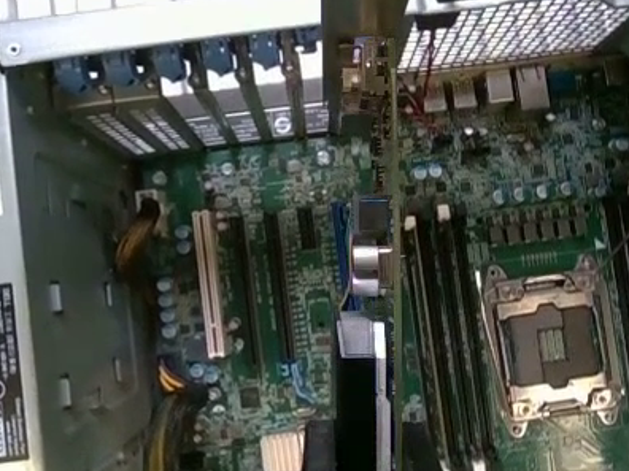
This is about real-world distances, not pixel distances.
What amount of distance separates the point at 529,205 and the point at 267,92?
179 millimetres

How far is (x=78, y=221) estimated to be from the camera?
0.962 ft

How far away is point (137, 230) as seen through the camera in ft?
1.017

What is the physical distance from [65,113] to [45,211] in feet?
0.165

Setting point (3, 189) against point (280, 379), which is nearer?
point (3, 189)

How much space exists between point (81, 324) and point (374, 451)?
0.187m

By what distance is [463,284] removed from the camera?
1.216 ft

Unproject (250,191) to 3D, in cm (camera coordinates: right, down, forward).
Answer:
(-3.9, -2.6, 37.8)

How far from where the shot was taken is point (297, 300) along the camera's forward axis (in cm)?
37.2

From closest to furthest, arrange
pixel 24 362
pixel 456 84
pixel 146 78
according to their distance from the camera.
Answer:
pixel 24 362 < pixel 146 78 < pixel 456 84

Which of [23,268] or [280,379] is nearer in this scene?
[23,268]

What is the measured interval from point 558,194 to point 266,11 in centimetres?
22.2

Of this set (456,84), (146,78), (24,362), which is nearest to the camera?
(24,362)

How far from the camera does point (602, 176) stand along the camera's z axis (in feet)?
1.237

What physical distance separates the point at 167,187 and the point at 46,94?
0.115 meters

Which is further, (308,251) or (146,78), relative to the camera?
(308,251)

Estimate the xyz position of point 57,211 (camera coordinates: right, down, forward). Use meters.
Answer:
(-0.110, -0.010, 0.270)

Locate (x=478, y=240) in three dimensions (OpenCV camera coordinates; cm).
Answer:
(9.8, 0.3, 37.5)

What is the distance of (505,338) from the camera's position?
36.8cm

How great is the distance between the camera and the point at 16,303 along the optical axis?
0.230 m

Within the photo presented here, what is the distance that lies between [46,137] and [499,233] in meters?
0.248

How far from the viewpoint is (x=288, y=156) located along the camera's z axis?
0.380 metres

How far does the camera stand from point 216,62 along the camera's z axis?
0.264 metres
